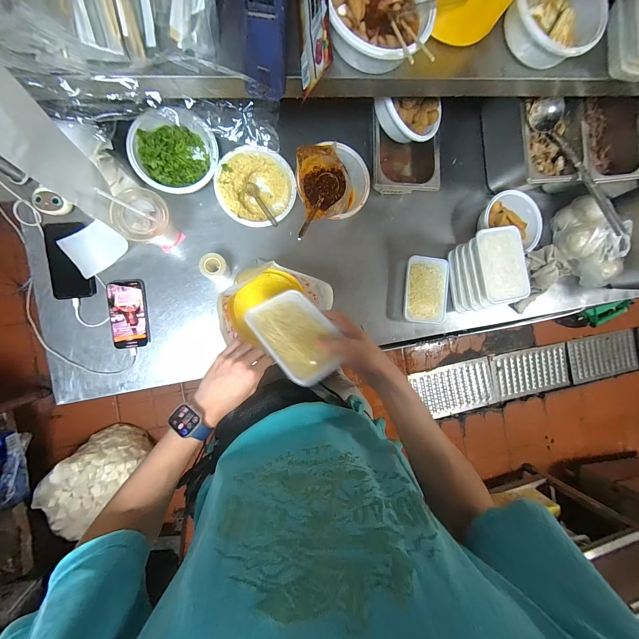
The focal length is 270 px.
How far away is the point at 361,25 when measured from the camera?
1.342ft

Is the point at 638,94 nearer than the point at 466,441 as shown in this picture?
Yes

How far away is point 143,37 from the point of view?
14.72 inches

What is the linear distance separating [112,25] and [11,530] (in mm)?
1565

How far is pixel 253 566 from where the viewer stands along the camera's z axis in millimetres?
226

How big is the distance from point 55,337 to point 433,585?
0.75 metres

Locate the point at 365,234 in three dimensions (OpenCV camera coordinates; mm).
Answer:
(116, -212, 677)

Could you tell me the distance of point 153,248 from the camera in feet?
1.95

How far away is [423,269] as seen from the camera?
0.69 m

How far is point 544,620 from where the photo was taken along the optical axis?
20.0 cm

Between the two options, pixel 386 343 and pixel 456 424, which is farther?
pixel 456 424

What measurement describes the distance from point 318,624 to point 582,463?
2.22m

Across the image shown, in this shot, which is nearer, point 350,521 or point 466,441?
point 350,521

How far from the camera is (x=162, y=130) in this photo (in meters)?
0.58

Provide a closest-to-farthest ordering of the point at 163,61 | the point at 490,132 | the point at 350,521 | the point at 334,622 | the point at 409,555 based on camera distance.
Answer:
1. the point at 334,622
2. the point at 409,555
3. the point at 350,521
4. the point at 163,61
5. the point at 490,132

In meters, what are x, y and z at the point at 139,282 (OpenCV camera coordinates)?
(-0.395, -0.081, 0.592)

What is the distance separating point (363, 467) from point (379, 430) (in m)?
0.18

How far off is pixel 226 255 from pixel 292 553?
0.56 metres

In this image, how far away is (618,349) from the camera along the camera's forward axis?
1729mm

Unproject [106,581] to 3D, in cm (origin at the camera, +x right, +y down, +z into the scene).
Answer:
(-21.1, 25.9, 26.7)

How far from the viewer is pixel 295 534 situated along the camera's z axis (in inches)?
10.13

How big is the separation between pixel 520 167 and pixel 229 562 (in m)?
0.87

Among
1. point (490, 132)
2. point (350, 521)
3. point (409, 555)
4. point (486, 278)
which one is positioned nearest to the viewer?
point (409, 555)
